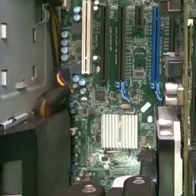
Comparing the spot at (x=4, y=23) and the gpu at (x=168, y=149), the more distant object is the spot at (x=4, y=23).
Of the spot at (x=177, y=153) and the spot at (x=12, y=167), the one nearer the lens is the spot at (x=177, y=153).
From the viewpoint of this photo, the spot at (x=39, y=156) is 28.4cm away.
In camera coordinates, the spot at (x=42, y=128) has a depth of 28.8cm.
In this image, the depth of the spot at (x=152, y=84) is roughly 34.9cm.
